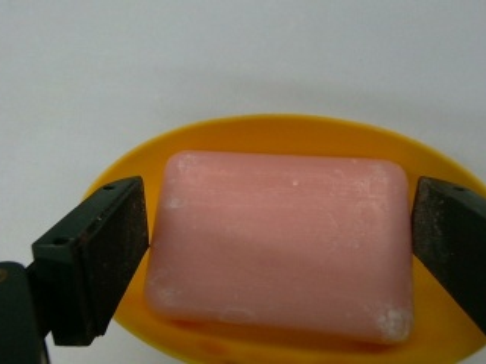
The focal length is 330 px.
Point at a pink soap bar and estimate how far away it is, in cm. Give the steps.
Pixel: (280, 251)
Opposite edges: (155, 225), (410, 255)
Size in pixels = √((410 − 155)² + (255 − 225)²) = 257 px
Actual size ≈ 6.5 cm
Distance = focal length × actual size / size in pixels = 330 × 6.5 / 257 = 8.3 cm
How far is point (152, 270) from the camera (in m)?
0.08
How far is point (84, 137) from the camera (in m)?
0.18
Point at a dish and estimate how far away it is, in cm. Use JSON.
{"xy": [336, 140], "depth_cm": 10.2}
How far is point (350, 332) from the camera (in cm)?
8.4
